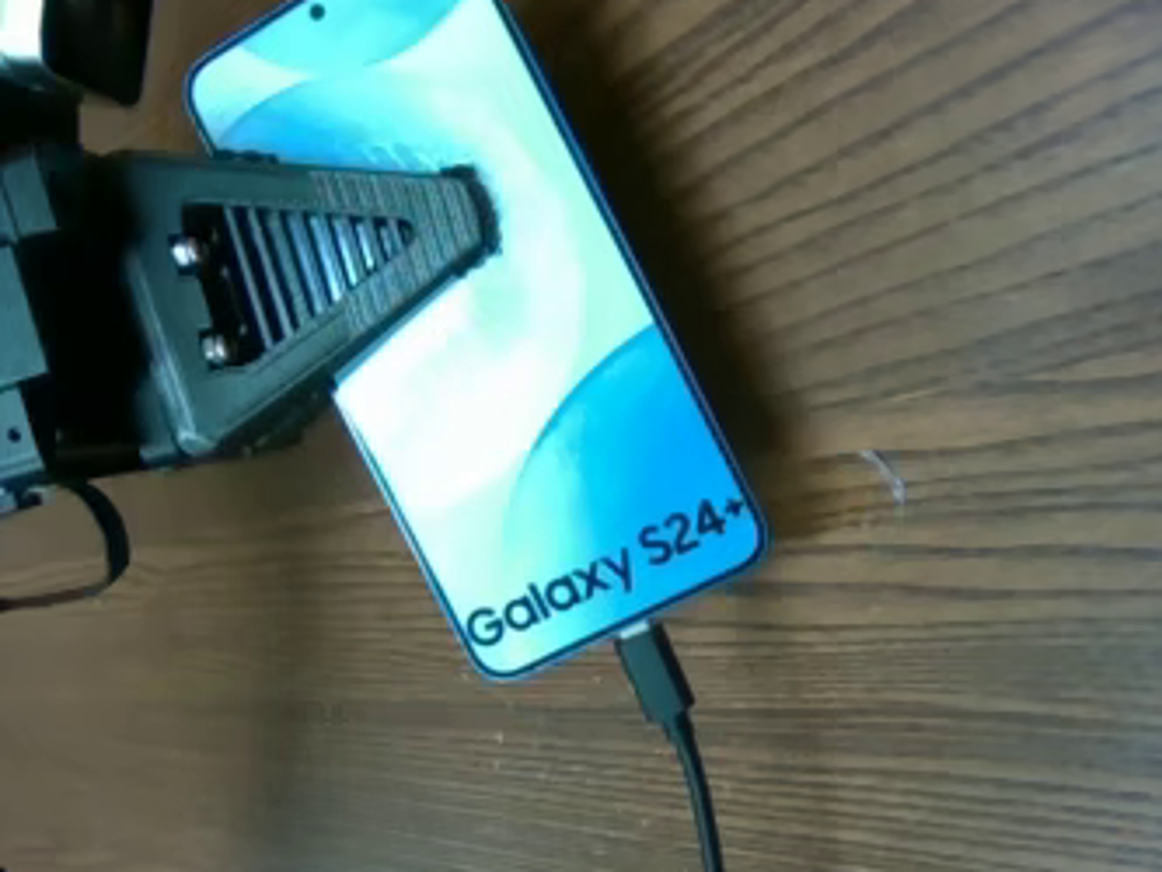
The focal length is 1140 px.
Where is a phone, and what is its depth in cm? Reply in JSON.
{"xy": [525, 413], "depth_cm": 25.1}
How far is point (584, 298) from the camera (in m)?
0.25
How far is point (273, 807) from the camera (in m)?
0.48
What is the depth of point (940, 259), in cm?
23.7
